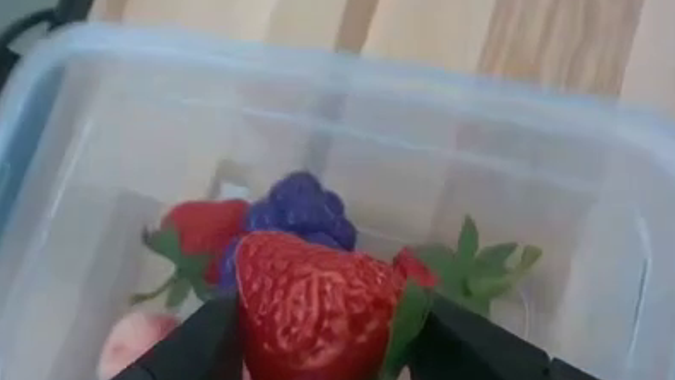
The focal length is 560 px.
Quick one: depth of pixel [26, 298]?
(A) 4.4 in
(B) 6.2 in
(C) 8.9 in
C
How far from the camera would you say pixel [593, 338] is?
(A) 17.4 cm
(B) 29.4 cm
A
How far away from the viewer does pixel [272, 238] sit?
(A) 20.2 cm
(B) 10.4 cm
B
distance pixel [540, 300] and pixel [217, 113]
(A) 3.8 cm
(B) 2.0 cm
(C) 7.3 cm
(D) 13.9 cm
D
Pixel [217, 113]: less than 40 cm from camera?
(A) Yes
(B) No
A
